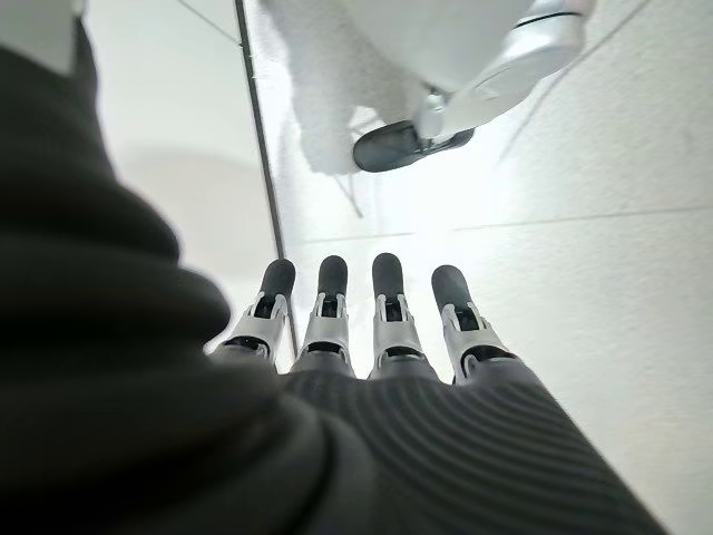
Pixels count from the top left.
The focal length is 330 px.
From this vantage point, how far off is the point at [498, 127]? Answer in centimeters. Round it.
roughly 49 cm

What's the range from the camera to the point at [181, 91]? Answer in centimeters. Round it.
roughly 31 cm

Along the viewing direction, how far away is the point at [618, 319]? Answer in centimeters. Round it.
roughly 53 cm

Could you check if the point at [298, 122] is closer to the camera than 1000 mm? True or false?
true

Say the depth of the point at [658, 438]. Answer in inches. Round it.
roughly 22 in

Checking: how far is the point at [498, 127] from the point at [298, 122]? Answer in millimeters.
roughly 305 mm

